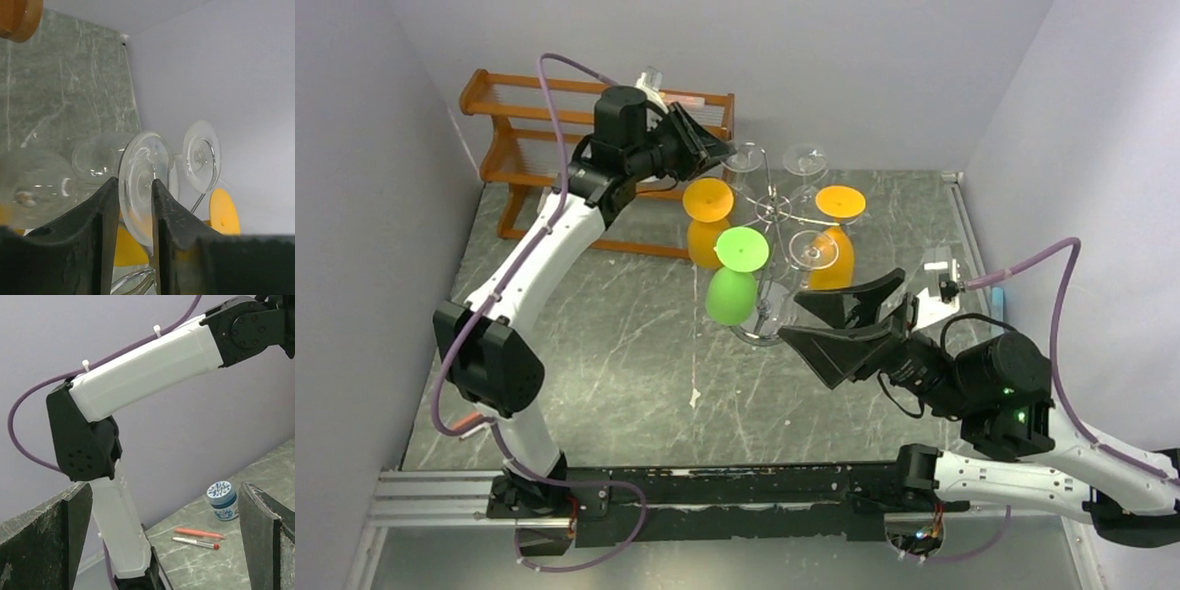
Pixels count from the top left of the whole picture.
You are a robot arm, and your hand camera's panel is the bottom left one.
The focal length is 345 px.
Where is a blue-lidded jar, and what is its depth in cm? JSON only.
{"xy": [220, 498], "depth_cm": 77.0}
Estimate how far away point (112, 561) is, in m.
0.542
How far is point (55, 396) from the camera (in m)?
0.405
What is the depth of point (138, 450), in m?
0.840
